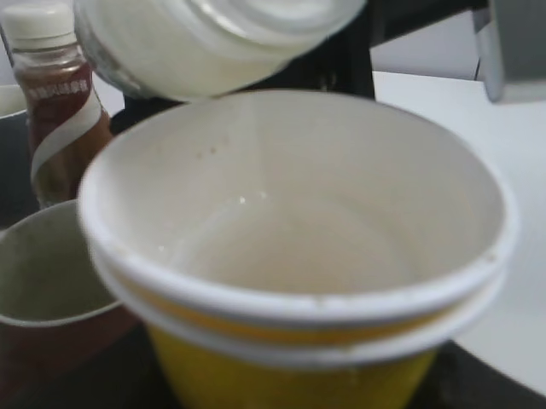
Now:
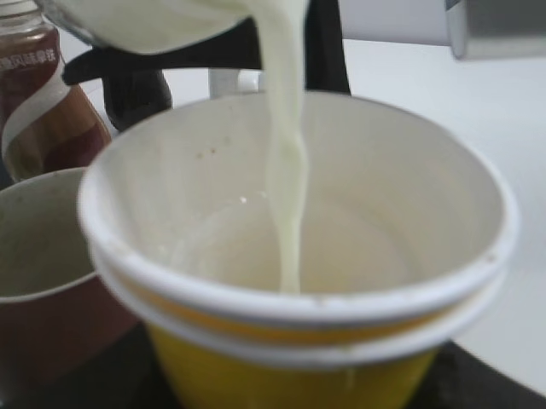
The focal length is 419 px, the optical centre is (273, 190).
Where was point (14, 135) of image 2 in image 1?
[44, 160]
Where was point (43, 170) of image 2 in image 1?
[70, 194]
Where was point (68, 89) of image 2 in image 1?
[98, 117]
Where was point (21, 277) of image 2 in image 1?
[45, 298]
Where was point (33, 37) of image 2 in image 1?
[68, 68]
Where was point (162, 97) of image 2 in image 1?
hidden
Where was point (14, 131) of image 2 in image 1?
[45, 156]
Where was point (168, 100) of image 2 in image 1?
hidden
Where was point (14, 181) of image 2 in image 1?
[41, 203]
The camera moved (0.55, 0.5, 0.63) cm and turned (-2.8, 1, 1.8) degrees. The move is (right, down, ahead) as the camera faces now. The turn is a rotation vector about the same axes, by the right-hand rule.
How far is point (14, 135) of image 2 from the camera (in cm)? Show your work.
Same point in image 1: (44, 160)
Lens distortion: small
With the camera's turn undone = (44, 160) rotated by (2.8, -1, -1.8) degrees = (32, 146)
Shift in x = 32 - 14 = 18 px
Pixels from centre = 32 - 273 = -241 px
Depth = (focal length · move right - pixels from centre · move ahead) / shift = (419 · 0.55 - (-241) · 0.63) / 18 = (230.45 - (-151.83)) / 18 = 382.28 / 18 = 21.2 cm
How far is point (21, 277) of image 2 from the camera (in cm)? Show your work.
Same point in image 1: (45, 298)
Lens distortion: small
With the camera's turn undone = (45, 298) rotated by (2.8, -1, -1.8) degrees = (41, 285)
Shift in x = 41 - 21 = 20 px
Pixels from centre = 41 - 273 = -232 px
Depth = (focal length · move right - pixels from centre · move ahead) / shift = (419 · 0.55 - (-232) · 0.63) / 20 = (230.45 - (-146.16)) / 20 = 376.61 / 20 = 18.8 cm
